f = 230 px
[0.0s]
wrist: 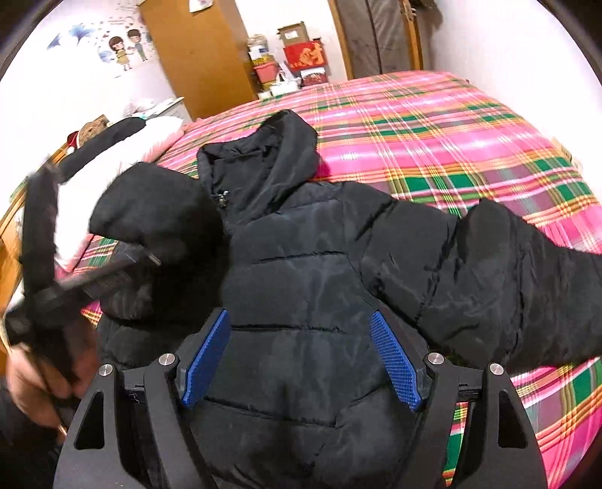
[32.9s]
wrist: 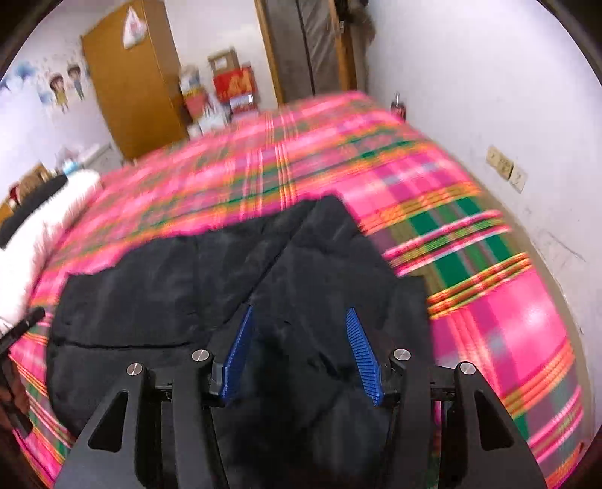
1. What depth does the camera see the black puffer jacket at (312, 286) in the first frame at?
Approximately 21.8 cm
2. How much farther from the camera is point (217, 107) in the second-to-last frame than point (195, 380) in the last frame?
181.6 cm
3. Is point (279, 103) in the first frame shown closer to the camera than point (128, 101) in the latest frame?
Yes
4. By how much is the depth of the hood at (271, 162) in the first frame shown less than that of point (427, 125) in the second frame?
77.7 cm
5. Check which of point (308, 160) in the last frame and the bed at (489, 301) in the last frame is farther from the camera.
Point (308, 160) in the last frame
